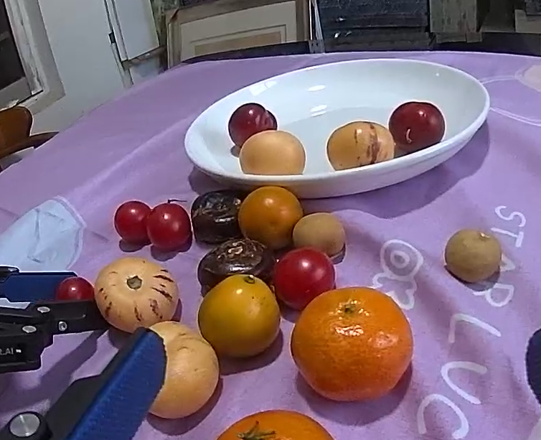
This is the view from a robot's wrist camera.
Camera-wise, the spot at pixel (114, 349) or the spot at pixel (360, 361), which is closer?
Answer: The spot at pixel (360, 361) sits closer.
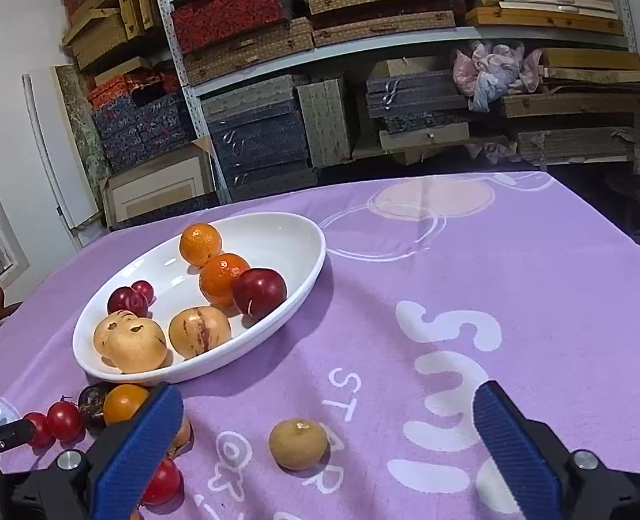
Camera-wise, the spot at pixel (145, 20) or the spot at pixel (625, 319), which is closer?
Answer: The spot at pixel (625, 319) sits closer.
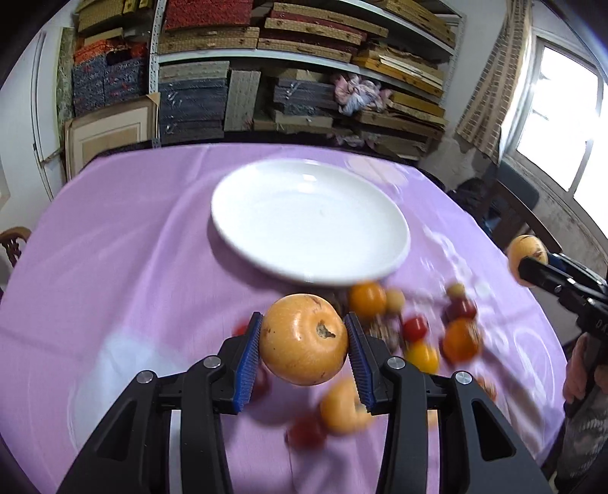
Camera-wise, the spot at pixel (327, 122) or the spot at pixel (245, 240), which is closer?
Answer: The spot at pixel (245, 240) sits closer.
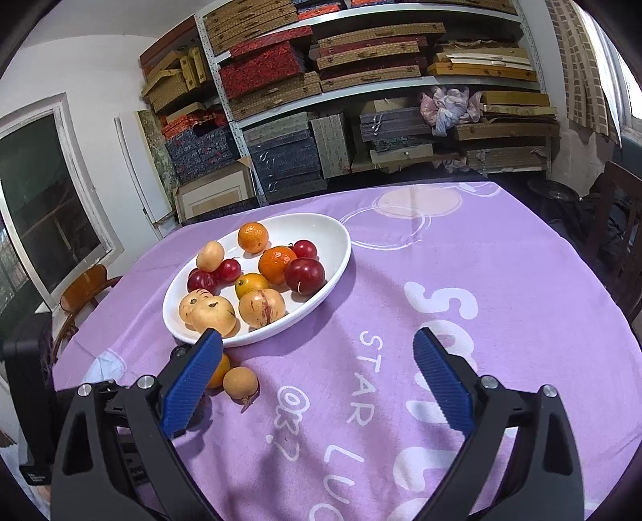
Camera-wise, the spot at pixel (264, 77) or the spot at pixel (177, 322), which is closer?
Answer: The spot at pixel (177, 322) sits closer.
